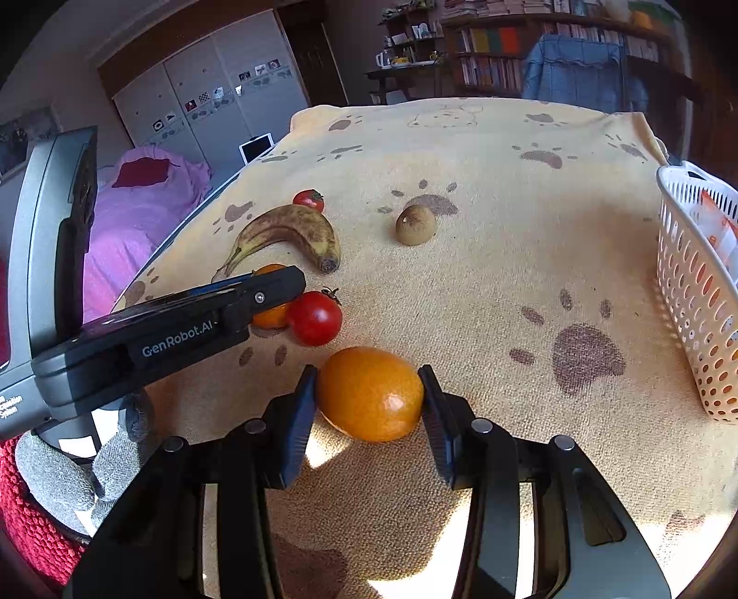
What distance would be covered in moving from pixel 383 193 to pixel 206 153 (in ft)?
12.679

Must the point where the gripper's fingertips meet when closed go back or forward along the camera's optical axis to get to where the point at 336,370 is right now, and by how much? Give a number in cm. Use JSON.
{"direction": "back", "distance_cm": 2.3}

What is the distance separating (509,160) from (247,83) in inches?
149.91

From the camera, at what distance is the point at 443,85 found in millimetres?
1607

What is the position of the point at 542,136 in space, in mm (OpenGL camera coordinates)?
(213, 200, -249)

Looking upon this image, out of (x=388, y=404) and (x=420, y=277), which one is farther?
(x=420, y=277)

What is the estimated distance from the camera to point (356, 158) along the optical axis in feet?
0.962

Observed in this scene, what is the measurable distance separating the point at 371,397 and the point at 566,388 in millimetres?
93

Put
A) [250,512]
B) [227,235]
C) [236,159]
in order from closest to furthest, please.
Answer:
[250,512] < [227,235] < [236,159]

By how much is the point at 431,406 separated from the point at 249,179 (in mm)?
393

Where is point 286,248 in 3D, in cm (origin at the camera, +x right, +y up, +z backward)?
(-6.6, 4.5, -23.1)

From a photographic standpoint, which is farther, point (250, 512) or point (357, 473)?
point (357, 473)

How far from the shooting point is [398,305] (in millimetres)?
164

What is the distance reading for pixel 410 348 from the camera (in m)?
0.144

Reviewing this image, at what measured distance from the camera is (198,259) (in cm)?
27.3

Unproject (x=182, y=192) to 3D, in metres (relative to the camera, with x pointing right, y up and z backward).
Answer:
(-1.140, 0.685, -1.415)

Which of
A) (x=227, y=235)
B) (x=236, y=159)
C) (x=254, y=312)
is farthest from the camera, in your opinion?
(x=236, y=159)

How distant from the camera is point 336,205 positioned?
9.92 inches

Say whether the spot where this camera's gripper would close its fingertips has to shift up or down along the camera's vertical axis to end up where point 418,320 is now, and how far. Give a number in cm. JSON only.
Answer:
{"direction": "up", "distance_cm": 2.7}

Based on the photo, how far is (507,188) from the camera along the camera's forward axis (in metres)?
0.204

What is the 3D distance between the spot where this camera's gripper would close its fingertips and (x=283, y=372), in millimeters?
55

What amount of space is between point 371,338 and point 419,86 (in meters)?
3.247

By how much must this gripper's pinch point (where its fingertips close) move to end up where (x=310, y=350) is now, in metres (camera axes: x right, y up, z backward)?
(-0.033, 0.009, -0.031)

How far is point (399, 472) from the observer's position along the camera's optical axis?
0.106m

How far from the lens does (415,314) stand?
157mm

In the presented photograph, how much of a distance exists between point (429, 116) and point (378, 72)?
8.244 feet
